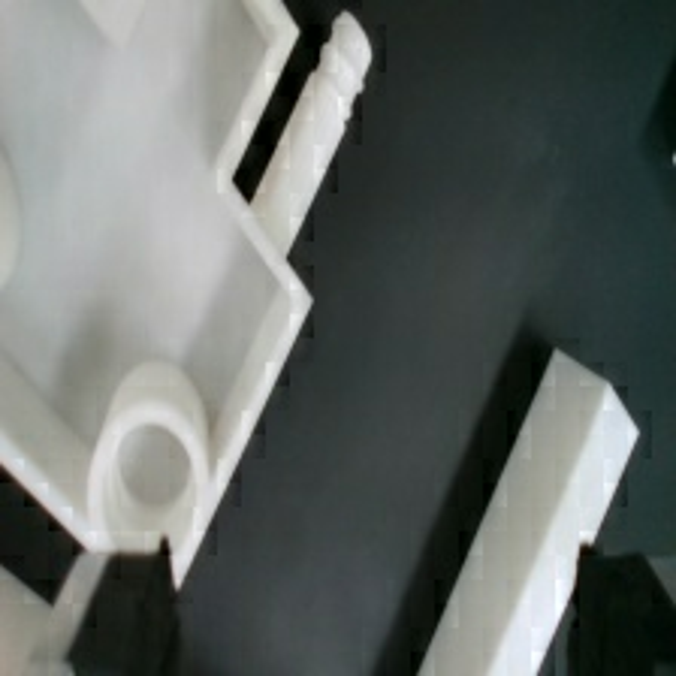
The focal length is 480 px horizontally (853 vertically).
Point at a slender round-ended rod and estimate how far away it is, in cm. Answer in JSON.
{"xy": [306, 137], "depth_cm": 14.9}
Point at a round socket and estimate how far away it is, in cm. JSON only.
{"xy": [146, 460], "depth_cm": 16.2}
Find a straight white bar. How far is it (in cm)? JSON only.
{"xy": [568, 484], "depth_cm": 18.1}
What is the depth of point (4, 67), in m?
0.14
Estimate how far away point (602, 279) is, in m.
0.21
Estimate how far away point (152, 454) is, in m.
0.16
